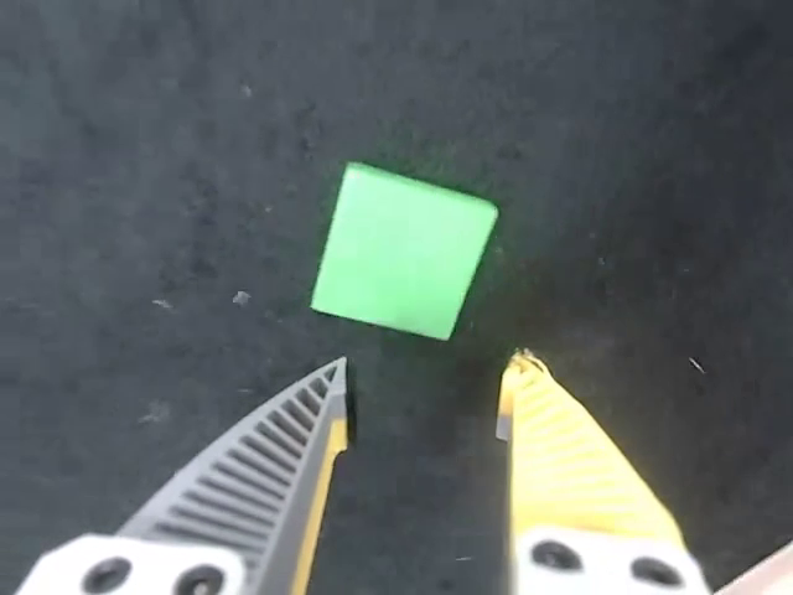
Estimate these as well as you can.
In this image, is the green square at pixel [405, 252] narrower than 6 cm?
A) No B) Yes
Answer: B
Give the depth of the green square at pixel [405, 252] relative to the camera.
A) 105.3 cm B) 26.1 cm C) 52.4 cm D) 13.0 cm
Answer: D
